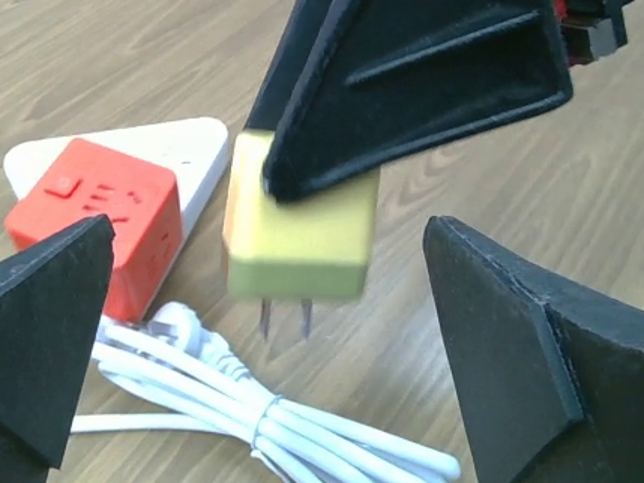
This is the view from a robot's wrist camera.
> What left-right shift would put the TCP in line with the red cube adapter at 93,180? I need it in m. A rough figure will do.
left by 0.09 meters
> How much lateral travel brings the tool tip in line with the white triangular plastic socket block at 189,147? I need it in m. A rough figure will do.
left by 0.06 meters
> fingertips to the yellow plug at 303,251 under 0.008 meters? Answer yes or no.
no
> How much more must the gripper move forward for its fingers to be level with the red cube adapter at 93,180? I need it in m. A rough figure will do.
roughly 0.08 meters
> remaining fingertip advance to the white triangular plastic socket block at 189,147? I need it in m. A rough figure will do.
roughly 0.16 meters
